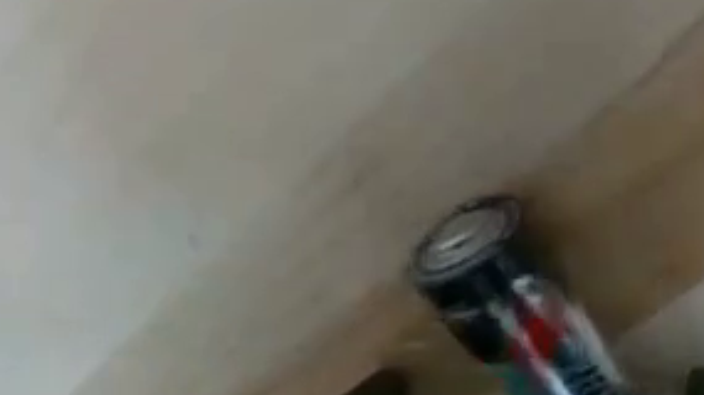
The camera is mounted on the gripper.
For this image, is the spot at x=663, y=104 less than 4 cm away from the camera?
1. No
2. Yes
1
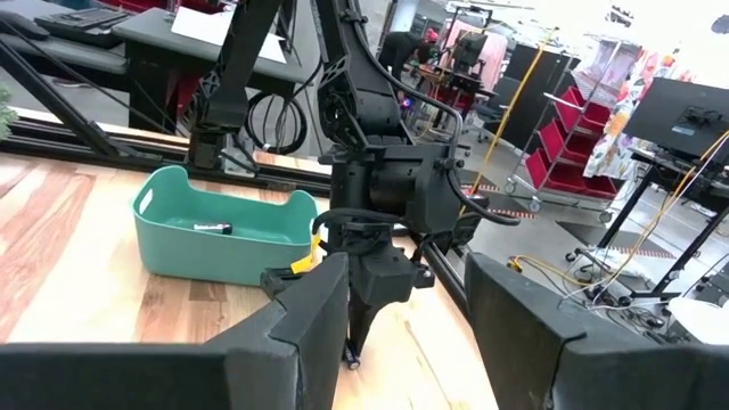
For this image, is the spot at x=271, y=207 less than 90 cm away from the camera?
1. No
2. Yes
2
